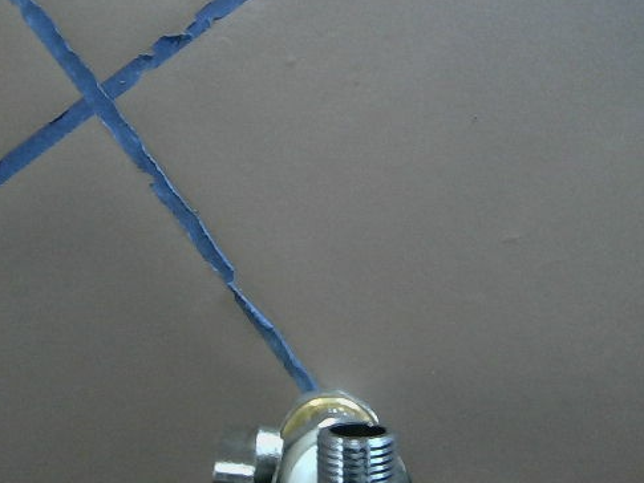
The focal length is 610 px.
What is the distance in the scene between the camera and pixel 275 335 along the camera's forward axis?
0.270m

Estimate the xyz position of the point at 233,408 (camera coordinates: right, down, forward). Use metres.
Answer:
(-0.039, 0.072, 0.268)

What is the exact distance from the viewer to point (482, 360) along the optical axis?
0.268 m

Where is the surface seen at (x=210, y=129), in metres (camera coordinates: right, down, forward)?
(-0.051, -0.051, 0.278)

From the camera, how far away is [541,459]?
0.265 m

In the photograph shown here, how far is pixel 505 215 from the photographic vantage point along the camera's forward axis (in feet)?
0.896

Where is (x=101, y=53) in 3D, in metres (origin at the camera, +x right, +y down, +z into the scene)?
(-0.103, -0.088, 0.282)

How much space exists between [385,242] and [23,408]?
175 mm

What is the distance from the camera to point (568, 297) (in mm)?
270

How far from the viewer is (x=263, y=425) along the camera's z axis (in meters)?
0.267

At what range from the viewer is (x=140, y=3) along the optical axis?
284 millimetres

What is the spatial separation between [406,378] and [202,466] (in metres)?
0.095

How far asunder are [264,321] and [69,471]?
10.6cm

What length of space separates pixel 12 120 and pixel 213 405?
6.31 inches

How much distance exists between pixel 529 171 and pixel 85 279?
8.03 inches

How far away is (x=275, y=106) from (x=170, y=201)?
6.4cm

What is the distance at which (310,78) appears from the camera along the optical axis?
0.279m

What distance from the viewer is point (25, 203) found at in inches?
10.91
